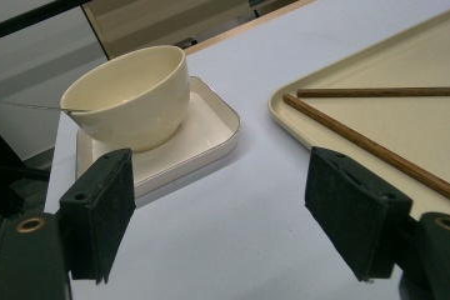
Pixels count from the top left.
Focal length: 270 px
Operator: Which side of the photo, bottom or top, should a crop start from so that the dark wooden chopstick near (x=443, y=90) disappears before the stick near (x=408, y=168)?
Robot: top
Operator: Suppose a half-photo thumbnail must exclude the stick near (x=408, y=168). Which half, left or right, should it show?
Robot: left
